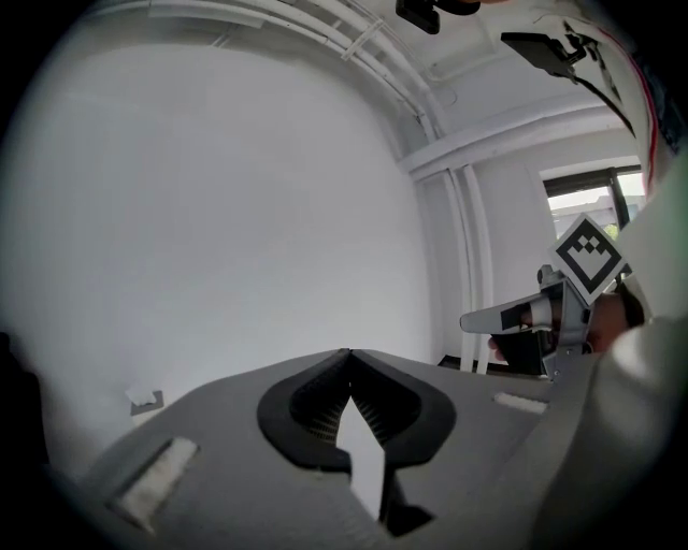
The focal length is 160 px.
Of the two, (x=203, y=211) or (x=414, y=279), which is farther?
(x=414, y=279)

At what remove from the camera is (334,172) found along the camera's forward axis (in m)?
0.772

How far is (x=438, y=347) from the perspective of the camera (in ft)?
4.464

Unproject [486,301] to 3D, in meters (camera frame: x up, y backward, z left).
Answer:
(-0.244, -1.031, -1.106)

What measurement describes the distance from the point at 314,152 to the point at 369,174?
398mm

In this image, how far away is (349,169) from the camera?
0.845 m

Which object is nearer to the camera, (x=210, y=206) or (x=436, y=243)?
(x=210, y=206)

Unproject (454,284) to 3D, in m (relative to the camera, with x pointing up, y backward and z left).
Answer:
(-0.127, -1.337, -1.002)

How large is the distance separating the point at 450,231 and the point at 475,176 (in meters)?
0.545

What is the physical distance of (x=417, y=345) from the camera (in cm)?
111.4

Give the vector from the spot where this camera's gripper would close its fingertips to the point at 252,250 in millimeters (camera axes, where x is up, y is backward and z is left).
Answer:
(121, -396, 329)

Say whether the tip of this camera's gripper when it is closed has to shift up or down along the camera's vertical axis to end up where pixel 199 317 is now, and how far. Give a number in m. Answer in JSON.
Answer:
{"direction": "down", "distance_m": 0.089}

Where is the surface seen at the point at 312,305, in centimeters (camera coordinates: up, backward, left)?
(-14.0, -62.7, 13.4)

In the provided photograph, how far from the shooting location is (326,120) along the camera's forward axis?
0.771m

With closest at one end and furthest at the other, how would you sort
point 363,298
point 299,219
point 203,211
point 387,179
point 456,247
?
point 203,211 → point 299,219 → point 363,298 → point 387,179 → point 456,247

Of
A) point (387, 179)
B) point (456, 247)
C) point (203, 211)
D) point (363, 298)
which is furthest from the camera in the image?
point (456, 247)

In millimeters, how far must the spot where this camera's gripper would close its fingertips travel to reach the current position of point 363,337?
737

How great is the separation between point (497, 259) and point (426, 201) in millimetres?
843

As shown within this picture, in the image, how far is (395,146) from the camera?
1253 millimetres

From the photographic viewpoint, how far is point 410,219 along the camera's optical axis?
120.1 cm

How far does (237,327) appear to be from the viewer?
449 mm

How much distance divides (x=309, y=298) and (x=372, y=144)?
1184mm

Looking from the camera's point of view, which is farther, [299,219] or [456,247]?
[456,247]

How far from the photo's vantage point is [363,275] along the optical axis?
0.824 meters

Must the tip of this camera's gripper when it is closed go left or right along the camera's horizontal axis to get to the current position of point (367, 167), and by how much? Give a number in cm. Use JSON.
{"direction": "right", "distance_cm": 13.0}

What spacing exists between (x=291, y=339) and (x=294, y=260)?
301mm

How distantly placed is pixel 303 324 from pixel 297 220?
413 mm
